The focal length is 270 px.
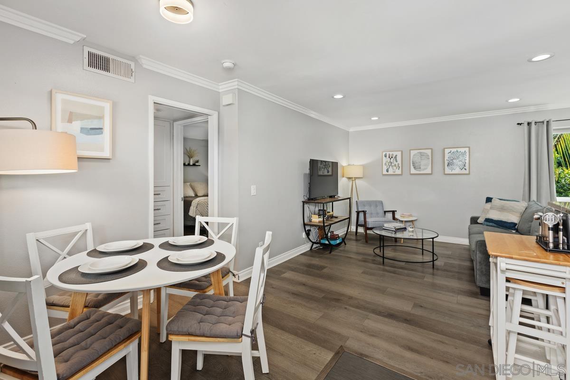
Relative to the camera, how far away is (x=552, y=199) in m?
4.12

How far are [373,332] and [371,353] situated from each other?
277 millimetres

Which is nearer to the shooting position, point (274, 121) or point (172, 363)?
point (172, 363)

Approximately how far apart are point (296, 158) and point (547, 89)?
11.4ft

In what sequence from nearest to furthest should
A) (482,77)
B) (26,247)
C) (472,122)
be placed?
(26,247) < (482,77) < (472,122)

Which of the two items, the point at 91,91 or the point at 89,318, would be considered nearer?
the point at 89,318

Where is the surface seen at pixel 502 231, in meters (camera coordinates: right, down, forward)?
(3.00, 0.57, 3.69)

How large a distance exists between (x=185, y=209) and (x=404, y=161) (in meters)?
4.59

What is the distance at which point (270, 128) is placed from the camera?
149 inches

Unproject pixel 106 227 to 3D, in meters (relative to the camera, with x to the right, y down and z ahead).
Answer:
(-1.61, 0.34, 2.42)

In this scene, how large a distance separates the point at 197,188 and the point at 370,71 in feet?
14.0

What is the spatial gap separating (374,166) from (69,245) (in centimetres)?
541

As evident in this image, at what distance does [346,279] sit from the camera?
3.37m

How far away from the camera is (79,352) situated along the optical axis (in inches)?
49.3

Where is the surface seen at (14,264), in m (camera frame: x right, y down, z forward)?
(-1.96, 0.54, 1.94)

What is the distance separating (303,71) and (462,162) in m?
3.76

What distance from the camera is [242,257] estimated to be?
11.2 feet

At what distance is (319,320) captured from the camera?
2426 millimetres

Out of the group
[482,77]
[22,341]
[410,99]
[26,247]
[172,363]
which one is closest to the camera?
[22,341]

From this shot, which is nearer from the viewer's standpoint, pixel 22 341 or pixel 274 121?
pixel 22 341

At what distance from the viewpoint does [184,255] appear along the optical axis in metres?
1.79

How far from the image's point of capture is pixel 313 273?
11.8 feet

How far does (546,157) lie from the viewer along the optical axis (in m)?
4.14
